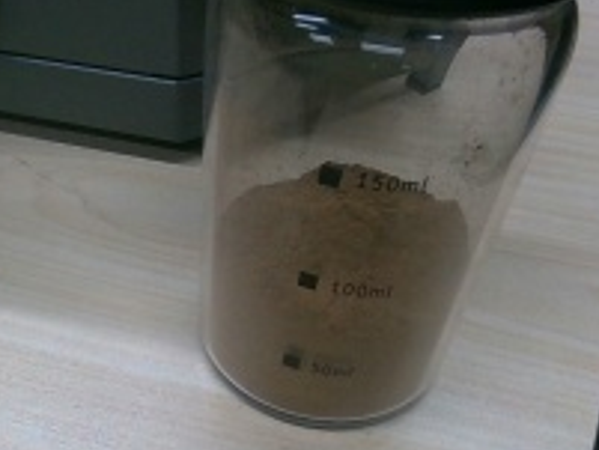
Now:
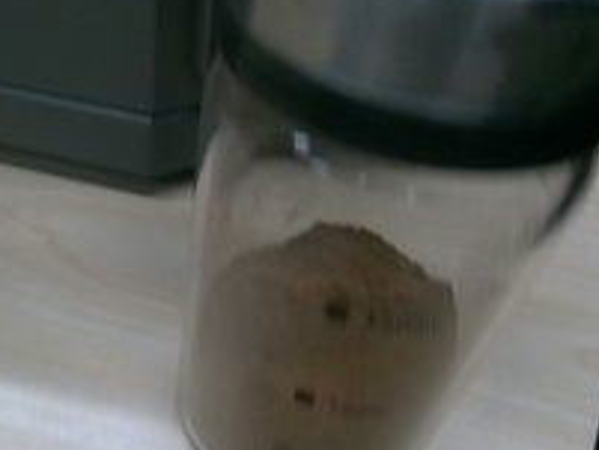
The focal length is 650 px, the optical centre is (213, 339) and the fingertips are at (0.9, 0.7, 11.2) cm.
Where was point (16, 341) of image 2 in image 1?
[49, 282]
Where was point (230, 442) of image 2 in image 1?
[245, 351]
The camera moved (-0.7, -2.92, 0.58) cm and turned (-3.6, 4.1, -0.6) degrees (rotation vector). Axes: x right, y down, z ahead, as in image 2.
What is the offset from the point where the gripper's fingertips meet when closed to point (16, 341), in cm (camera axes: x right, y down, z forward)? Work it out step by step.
Match in image 1: (49, 282)
Lens distortion: small
Without the rotation = (49, 282) rotated by (3.6, -4.1, 0.6) degrees = (-2, 237)
Shift in y = 237 − 341 = -104 px
Pixels from centre = 237 − 339 = -102 px
Depth = (focal length × move down − pixels from centre × move ahead) / shift = (650 × (-2.92) − (-102) × 0.58) / (-104) = (-1898 − (-59.16)) / (-104) = -1838.84 / (-104) = 17.7 cm
Right of the camera = (x − centre x) × depth / focal length = (16 − 213) × 17.7 / 650 = -5.4 cm
Down from the camera = (y − centre y) × depth / focal length = (341 − 339) × 17.7 / 650 = 0.1 cm
From the fingertips = (right, down, depth) − fingertips = (-5.4, 0.1, 17.7) − (0.9, 0.7, 11.2) = (-6.3, -0.6, 6.5) cm
Between the fingers? no
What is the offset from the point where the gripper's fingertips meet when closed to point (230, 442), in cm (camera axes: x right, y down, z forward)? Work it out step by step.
Match in image 1: (245, 351)
Lens distortion: small
Without the rotation = (245, 351) rotated by (3.6, -4.1, 0.6) degrees = (199, 310)
Shift in y = 310 − 442 = -132 px
Pixels from centre = 310 − 339 = -29 px
Depth = (focal length × move down − pixels from centre × move ahead) / shift = (650 × (-2.92) − (-29) × 0.58) / (-132) = (-1898 − (-16.82)) / (-132) = -1881.18 / (-132) = 14.3 cm
Right of the camera = (x − centre x) × depth / focal length = (230 − 213) × 14.3 / 650 = 0.4 cm
Down from the camera = (y − centre y) × depth / focal length = (442 − 339) × 14.3 / 650 = 2.3 cm
From the fingertips = (right, down, depth) − fingertips = (0.4, 2.3, 14.3) − (0.9, 0.7, 11.2) = (-0.5, 1.6, 3.1) cm
Between the fingers? no
